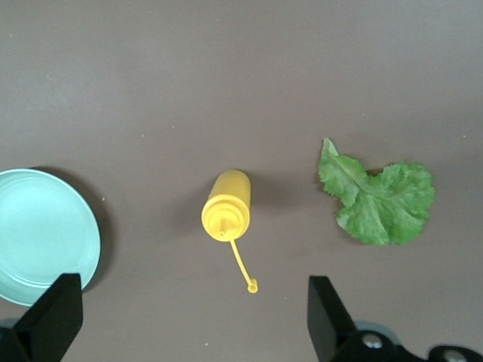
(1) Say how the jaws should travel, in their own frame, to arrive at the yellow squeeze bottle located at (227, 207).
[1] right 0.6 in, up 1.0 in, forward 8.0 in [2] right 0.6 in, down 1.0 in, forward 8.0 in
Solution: [2]
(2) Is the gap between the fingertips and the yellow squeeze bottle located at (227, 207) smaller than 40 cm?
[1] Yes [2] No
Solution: [1]
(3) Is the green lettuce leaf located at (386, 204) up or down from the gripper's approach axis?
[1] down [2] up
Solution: [1]
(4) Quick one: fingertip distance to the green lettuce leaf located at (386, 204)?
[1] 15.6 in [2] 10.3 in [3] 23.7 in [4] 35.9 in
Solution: [1]
